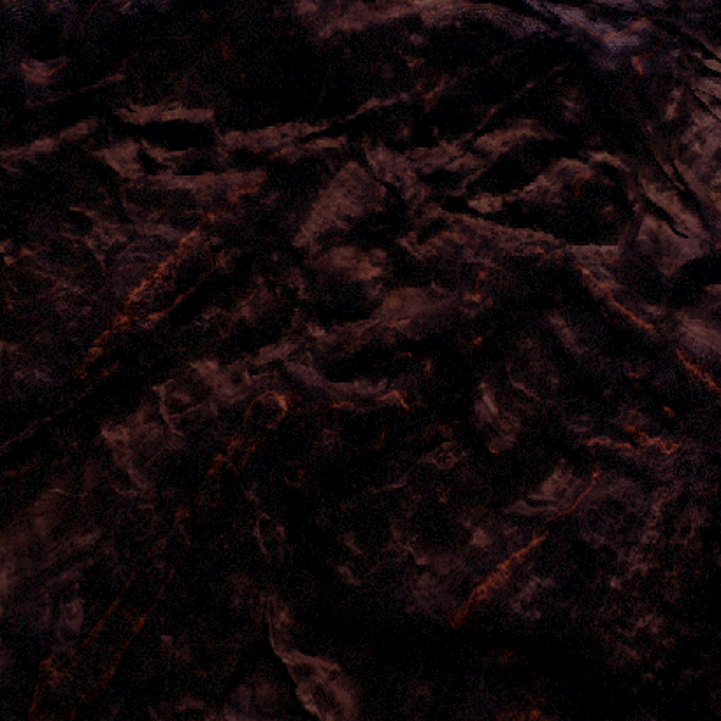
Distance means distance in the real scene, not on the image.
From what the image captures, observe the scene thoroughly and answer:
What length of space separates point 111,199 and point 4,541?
1226 mm

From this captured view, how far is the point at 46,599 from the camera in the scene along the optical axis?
1.47 meters

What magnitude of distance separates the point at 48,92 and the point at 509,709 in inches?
107

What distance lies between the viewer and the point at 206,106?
7.46 ft

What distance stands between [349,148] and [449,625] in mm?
1727

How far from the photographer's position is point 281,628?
4.89 feet

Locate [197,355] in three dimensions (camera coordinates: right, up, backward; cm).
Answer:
(-54, 3, -184)

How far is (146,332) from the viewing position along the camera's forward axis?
6.05ft

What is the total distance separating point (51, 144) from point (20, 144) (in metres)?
0.13

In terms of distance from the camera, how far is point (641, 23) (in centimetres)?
299

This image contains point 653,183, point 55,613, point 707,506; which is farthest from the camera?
point 653,183

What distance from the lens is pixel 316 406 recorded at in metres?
1.79

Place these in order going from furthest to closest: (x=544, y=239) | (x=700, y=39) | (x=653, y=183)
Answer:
(x=700, y=39)
(x=653, y=183)
(x=544, y=239)

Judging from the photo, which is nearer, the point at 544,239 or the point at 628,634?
the point at 628,634

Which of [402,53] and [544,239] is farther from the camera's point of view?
[402,53]

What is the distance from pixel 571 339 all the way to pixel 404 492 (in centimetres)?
80

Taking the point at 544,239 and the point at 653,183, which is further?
the point at 653,183

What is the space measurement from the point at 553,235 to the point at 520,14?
1.33 m

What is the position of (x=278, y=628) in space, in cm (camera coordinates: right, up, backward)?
(-21, -65, -149)

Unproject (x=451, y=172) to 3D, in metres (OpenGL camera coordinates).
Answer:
(0.37, 0.78, -2.25)

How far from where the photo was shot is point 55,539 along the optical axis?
1540mm

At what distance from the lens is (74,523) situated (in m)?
1.57

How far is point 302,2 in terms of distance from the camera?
2421mm
